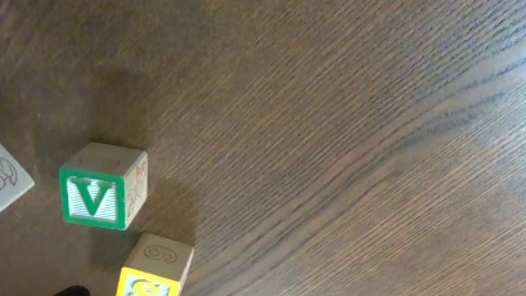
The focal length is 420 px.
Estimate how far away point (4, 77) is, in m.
0.199
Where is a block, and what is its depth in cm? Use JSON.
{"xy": [104, 173], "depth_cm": 18.9}
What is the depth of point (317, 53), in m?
0.191
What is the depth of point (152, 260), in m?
0.220
